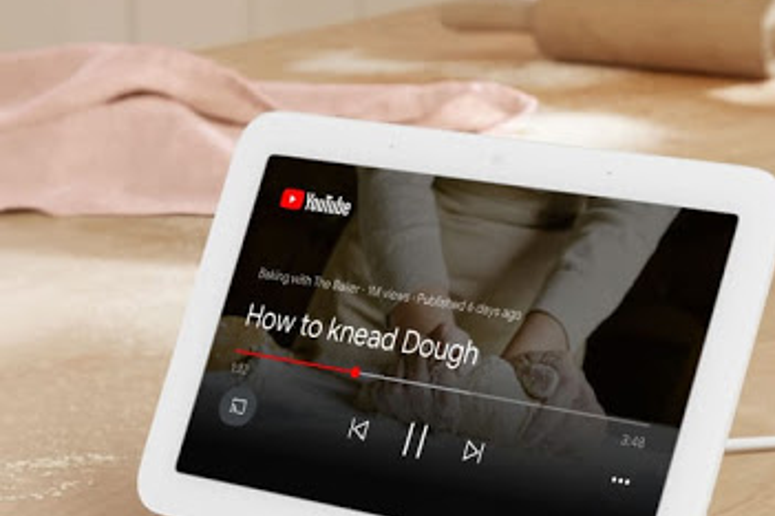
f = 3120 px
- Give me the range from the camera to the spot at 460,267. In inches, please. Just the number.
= 38.3
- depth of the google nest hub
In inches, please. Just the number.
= 37.8
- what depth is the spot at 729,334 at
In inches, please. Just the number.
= 36.7
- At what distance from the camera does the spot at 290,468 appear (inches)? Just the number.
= 38.5
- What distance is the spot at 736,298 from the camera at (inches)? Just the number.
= 36.8
